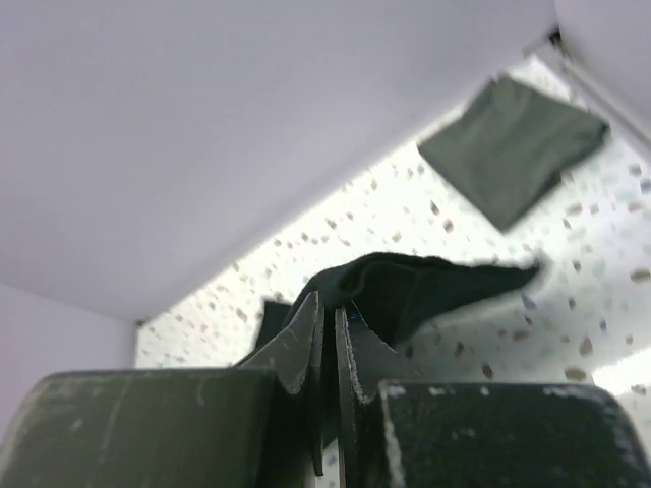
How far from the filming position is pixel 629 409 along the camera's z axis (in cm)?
41.3

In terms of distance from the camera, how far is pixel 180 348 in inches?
36.38

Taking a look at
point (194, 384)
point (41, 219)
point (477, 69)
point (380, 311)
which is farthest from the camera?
point (41, 219)

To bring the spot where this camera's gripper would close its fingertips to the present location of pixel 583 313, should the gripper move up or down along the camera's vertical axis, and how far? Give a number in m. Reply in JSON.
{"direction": "down", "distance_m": 0.058}

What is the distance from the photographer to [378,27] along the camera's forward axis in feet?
1.984

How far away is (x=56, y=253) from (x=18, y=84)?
386 millimetres

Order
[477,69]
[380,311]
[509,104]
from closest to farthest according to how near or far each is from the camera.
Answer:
[380,311] < [509,104] < [477,69]

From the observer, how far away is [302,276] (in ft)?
2.561

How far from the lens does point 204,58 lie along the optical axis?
0.587 m

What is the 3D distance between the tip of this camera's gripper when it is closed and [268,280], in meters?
0.703

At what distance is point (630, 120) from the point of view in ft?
1.776

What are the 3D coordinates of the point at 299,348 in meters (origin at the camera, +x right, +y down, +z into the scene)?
(-0.008, 0.022, 0.088)

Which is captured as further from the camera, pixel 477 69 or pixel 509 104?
pixel 477 69

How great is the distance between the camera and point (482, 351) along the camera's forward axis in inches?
20.64

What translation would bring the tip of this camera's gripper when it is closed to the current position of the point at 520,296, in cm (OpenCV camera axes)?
(24.7, 4.3, 37.4)

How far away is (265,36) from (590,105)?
484 mm

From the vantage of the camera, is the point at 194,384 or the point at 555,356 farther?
the point at 555,356

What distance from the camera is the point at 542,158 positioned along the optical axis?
0.555m

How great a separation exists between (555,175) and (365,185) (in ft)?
1.109

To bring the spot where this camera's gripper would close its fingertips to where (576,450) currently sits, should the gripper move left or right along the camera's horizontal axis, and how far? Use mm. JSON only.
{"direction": "right", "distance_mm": 20}

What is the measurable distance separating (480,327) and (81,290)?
0.894 meters

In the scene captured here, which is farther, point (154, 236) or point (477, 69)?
point (154, 236)

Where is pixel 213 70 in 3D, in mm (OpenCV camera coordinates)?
(-183, -273, 603)

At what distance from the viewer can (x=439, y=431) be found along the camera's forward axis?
0.031m

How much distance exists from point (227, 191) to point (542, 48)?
625 mm

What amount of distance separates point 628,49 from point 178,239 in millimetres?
833

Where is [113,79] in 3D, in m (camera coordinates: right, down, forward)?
(-0.324, -0.251, 0.583)
